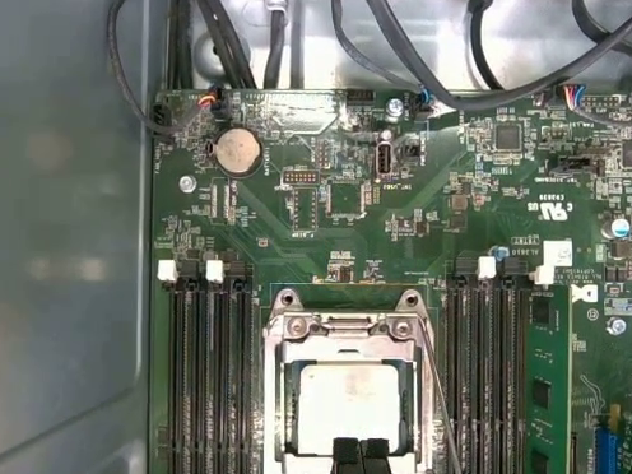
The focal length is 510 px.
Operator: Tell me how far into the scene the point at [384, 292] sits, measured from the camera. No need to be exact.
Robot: The point at [384, 292] sits about 0.23 m away.
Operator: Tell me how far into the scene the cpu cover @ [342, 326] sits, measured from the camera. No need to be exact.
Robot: The cpu cover @ [342, 326] sits about 0.22 m away.
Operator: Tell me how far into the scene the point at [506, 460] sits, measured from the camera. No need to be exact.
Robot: The point at [506, 460] sits about 0.22 m away.
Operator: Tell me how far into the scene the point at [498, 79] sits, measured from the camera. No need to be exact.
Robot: The point at [498, 79] sits about 0.25 m away.
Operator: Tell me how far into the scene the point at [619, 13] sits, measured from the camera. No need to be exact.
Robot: The point at [619, 13] sits about 0.25 m away.
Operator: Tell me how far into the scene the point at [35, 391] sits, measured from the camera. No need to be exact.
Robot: The point at [35, 391] sits about 0.15 m away.
